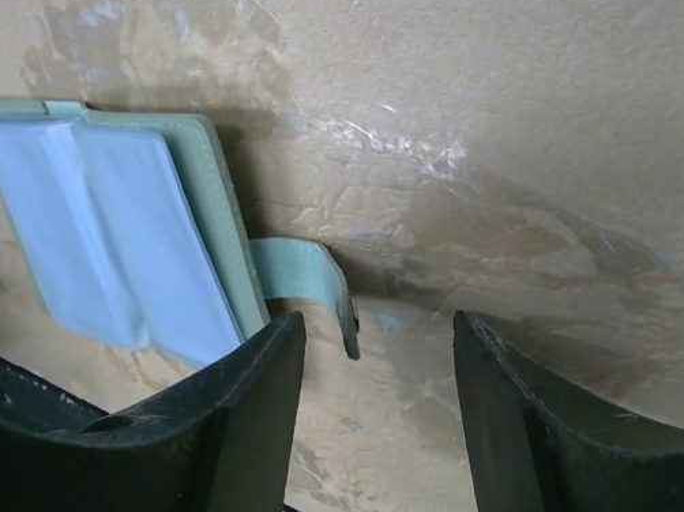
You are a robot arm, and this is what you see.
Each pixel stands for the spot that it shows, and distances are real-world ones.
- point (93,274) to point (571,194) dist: 18.7 cm
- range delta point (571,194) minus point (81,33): -6.5 cm
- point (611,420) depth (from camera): 7.6 cm
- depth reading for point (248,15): 14.3 cm
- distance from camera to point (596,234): 11.8 cm
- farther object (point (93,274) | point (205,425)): point (93,274)
